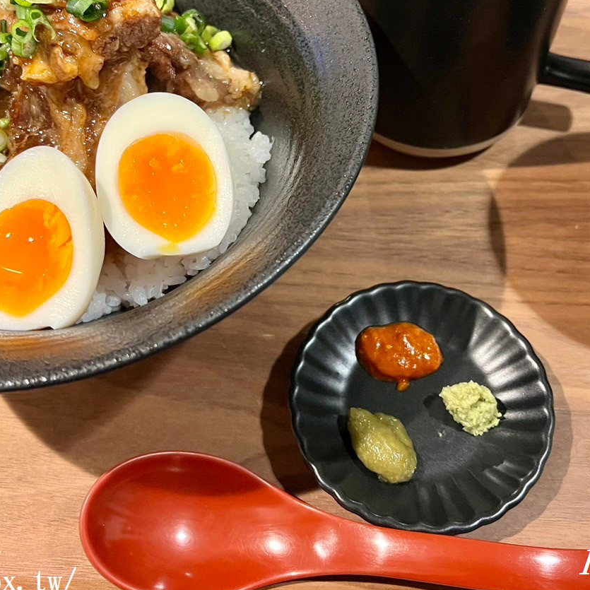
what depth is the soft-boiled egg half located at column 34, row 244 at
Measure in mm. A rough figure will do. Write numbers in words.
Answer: Three hundred five millimetres.
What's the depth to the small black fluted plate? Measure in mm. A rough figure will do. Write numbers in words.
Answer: Three hundred two millimetres.
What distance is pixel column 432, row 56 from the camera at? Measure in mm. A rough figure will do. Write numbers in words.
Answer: Three hundred twenty-four millimetres.
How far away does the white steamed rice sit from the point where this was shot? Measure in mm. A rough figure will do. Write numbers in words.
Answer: Three hundred twenty-nine millimetres.
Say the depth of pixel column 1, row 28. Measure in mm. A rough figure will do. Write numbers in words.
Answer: Three hundred nineteen millimetres.
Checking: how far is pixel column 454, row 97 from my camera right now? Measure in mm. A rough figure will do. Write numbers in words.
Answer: Three hundred forty-one millimetres.
